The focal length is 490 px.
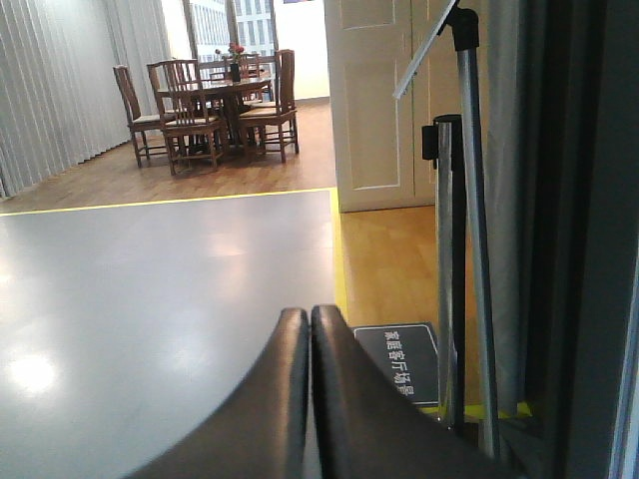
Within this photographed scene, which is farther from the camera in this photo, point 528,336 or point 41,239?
point 41,239

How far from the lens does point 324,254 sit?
246.3 centimetres

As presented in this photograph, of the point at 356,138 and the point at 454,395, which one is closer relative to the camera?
the point at 454,395

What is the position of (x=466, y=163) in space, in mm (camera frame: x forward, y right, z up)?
(692, 228, 76)

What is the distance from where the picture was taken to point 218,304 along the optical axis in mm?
2090

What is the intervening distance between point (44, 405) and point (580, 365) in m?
1.693

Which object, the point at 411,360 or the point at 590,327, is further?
the point at 411,360

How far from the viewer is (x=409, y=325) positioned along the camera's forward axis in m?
1.787

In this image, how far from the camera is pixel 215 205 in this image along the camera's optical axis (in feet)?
11.364

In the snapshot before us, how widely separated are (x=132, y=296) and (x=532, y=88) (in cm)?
187.4

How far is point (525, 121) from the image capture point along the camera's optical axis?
1061 millimetres

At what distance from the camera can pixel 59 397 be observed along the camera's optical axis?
163.8 cm

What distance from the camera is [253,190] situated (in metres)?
3.731

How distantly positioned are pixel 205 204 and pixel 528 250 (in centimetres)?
267.4

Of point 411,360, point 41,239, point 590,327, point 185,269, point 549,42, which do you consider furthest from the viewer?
point 41,239

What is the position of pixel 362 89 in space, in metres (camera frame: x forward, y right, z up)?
(2.775, 0.327, 0.723)

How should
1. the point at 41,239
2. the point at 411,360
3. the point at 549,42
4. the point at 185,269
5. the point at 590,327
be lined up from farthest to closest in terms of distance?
the point at 41,239, the point at 185,269, the point at 411,360, the point at 549,42, the point at 590,327

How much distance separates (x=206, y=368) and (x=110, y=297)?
2.738ft

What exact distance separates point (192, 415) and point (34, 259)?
1.918m

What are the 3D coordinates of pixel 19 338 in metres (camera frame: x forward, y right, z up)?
(2.043, -1.176, -0.503)

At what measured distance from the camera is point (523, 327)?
1220mm

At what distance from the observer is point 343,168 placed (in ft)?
9.647

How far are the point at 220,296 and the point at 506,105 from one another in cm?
148.2
